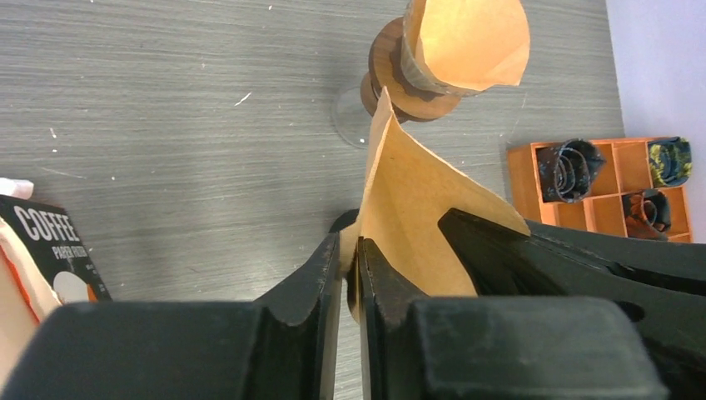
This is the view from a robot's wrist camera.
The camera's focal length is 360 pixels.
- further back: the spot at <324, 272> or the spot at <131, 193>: spot at <131, 193>
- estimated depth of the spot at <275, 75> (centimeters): 43
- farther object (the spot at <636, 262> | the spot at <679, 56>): spot at <679, 56>
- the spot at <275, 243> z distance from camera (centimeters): 41
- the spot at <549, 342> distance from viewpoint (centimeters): 3
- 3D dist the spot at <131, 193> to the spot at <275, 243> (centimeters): 16
